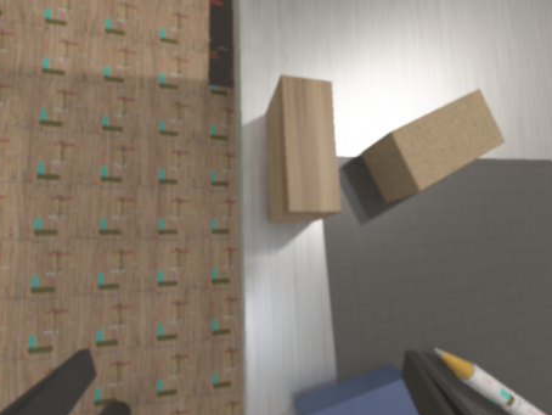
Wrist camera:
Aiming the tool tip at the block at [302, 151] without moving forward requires 2.0 centimetres to the right and 4.9 centimetres up.
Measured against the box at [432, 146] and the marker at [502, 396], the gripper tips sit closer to the box.
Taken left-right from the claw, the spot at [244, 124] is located 1.9 centimetres to the left.
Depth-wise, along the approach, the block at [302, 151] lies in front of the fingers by 11.3 centimetres.
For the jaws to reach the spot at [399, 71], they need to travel 11.2 centimetres to the right, 11.2 centimetres up and 22.5 centimetres forward.
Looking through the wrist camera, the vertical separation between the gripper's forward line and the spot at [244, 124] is 6.5 centimetres up.
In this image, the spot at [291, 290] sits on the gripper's right.
